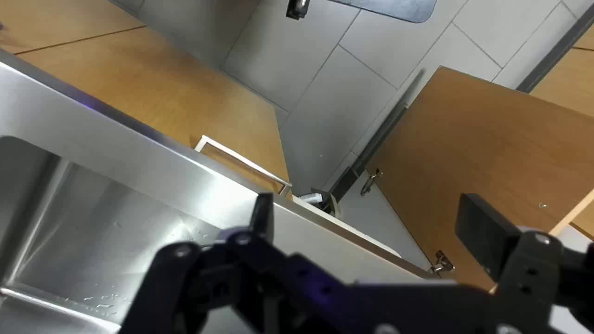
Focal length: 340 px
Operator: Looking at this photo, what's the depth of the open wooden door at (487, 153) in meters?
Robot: 0.888
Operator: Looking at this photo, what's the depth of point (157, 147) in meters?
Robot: 0.420
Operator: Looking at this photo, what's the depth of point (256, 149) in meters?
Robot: 0.730
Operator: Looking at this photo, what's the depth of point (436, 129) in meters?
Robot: 1.103
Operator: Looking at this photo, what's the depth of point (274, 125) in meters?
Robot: 0.993
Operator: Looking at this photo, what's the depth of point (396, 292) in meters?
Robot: 0.093
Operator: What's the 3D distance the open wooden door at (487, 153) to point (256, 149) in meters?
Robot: 0.602
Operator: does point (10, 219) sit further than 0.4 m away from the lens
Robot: Yes
